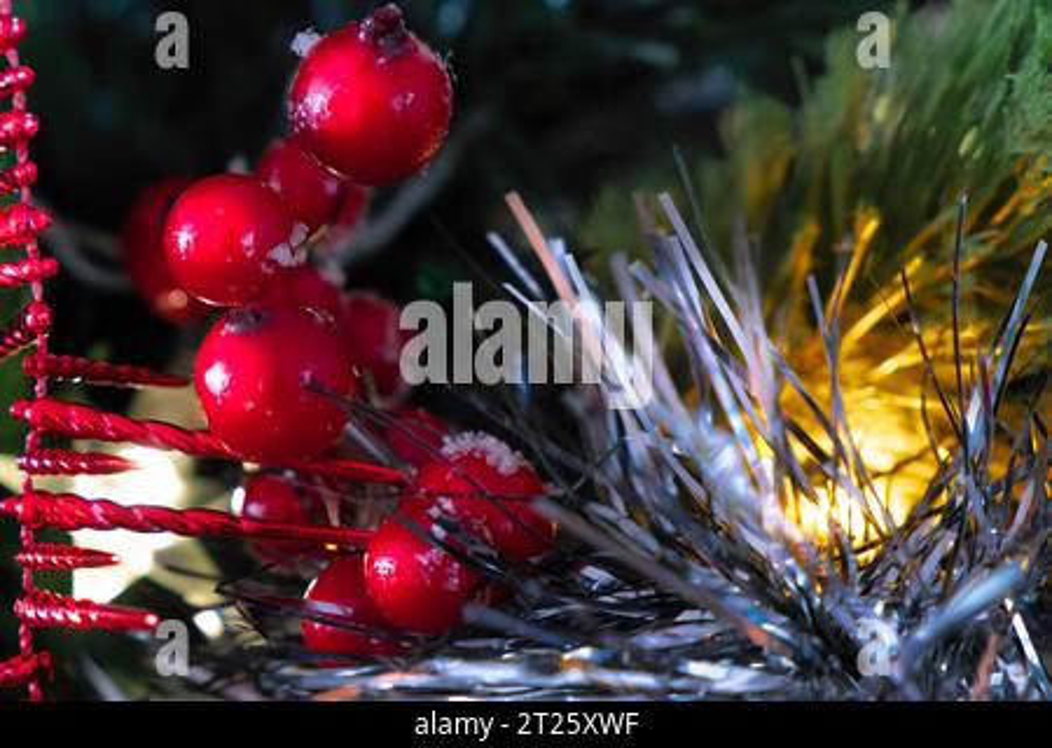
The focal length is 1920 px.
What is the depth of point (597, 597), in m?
0.159
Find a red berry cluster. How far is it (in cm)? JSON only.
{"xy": [431, 550], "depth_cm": 16.1}
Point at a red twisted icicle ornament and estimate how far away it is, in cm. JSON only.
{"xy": [80, 613], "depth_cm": 16.7}
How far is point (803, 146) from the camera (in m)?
0.194
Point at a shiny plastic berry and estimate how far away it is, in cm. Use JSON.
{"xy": [274, 382], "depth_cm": 16.3}
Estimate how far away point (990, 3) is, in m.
0.182
